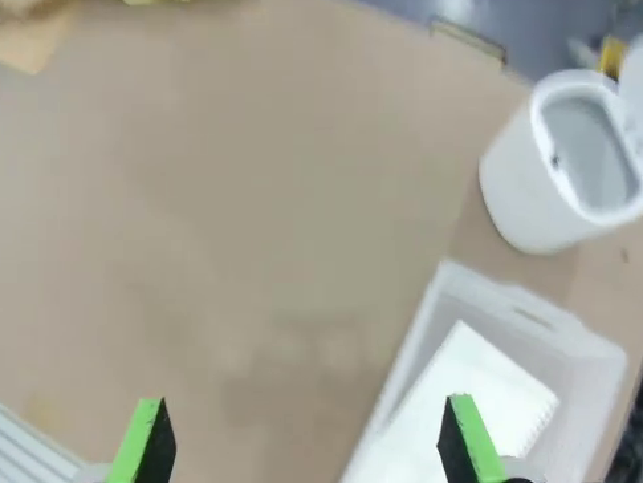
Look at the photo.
Of the spot at (630, 9) and the thin white paper sheet at (513, 388), which one is farther from the camera? Answer in a sentence.

The spot at (630, 9) is the farther one.

Of the spot at (268, 481) and the spot at (159, 104), which one is farther from the camera? Answer in a sentence.

The spot at (159, 104) is the farther one.

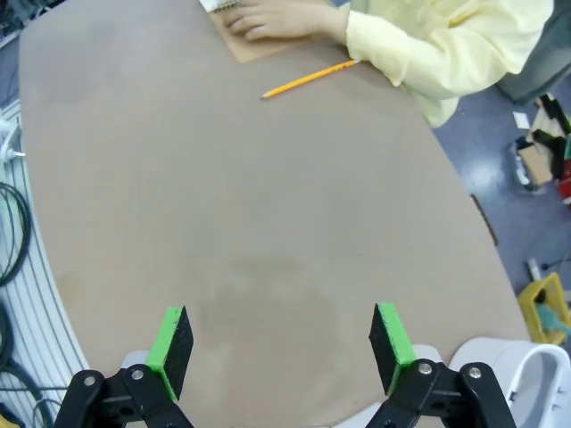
Of the spot at (406, 295) and the spot at (550, 201), which one is farther from the camera? Answer in a sentence.

The spot at (550, 201) is the farther one.

Of the yellow pencil at (310, 78) and the spot at (106, 242), which one is farther from the camera? Answer in a sentence.

The yellow pencil at (310, 78) is the farther one.

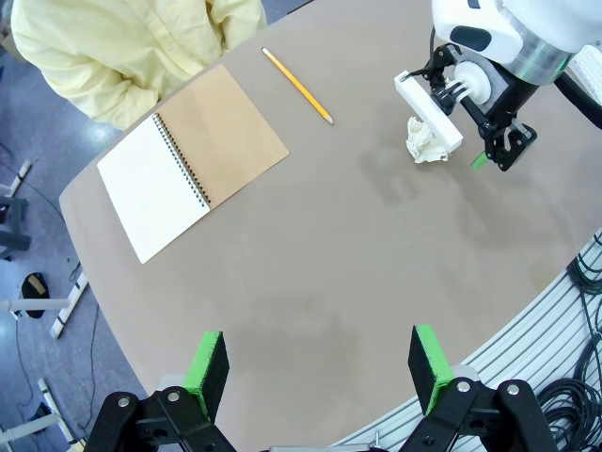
Of the open notebook at (188, 159) and the spot at (19, 269), which one is farther from the camera? Answer in a sentence.

The spot at (19, 269) is the farther one.

Of the spot at (36, 228) and the spot at (454, 241), which one is farther from the camera? Answer in a sentence.

The spot at (36, 228) is the farther one.

